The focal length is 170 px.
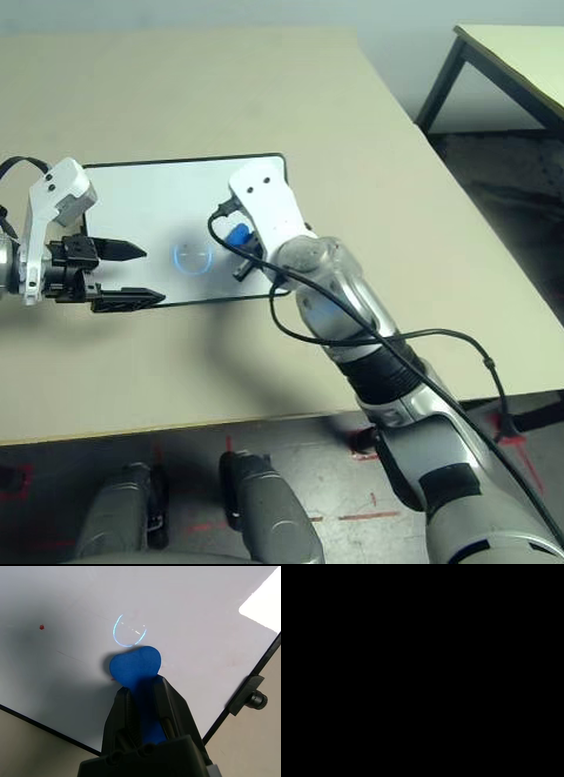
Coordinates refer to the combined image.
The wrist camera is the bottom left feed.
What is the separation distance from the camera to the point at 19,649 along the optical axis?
0.479ft

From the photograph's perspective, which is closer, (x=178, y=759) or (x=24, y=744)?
(x=178, y=759)

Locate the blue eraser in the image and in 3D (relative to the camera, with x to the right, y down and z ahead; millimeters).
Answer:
[135,666], at (-2, -3, 126)

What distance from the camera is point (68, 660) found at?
0.149 meters

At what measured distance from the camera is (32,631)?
0.142 metres

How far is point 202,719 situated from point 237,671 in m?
0.055

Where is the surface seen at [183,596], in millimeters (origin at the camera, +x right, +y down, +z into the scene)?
(36, -59, 136)

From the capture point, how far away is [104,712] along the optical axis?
16.2 centimetres

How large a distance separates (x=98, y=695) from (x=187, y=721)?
0.094 meters

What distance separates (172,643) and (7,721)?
6.65 inches

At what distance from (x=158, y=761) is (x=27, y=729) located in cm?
15.5

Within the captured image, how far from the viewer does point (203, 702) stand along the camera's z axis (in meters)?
0.161

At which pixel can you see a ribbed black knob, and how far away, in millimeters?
(258,700), 160 millimeters

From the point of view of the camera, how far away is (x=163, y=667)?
0.151m

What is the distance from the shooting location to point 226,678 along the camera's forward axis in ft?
0.511

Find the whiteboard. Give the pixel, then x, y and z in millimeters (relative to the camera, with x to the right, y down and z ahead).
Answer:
[197,623], at (49, -40, 142)

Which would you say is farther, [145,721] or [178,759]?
[145,721]

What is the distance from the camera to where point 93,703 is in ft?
0.524

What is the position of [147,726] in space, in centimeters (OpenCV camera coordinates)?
(0.7, 4.2, 13.0)

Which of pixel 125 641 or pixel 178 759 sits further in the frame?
pixel 125 641
